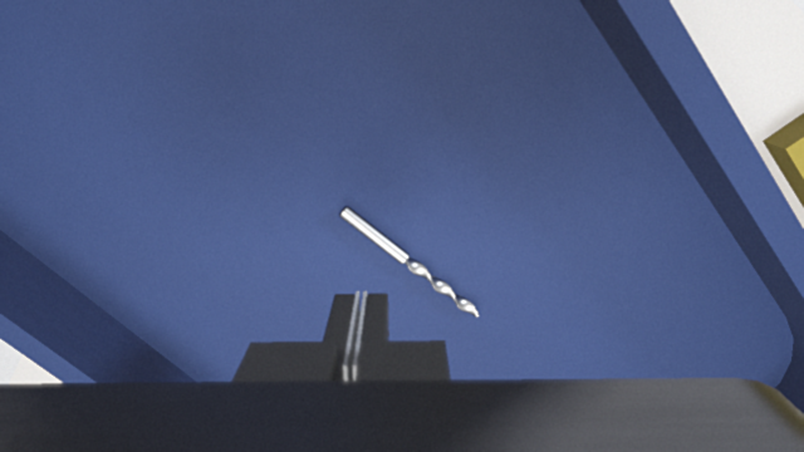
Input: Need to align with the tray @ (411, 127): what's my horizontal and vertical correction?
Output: right by 0.5 in and up by 1.6 in
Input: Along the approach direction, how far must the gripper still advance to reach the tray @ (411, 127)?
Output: 1.2 in
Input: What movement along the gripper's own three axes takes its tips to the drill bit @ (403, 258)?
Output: right by 0.4 in, up by 0.0 in and forward by 1.1 in
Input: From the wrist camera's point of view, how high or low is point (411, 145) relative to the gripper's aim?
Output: up by 1.4 in
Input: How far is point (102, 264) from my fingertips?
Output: 3.6 in
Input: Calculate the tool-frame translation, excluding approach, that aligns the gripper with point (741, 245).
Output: right by 4.3 in and up by 0.2 in
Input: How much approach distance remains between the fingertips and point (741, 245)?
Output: 1.1 in
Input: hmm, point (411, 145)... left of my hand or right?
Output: right
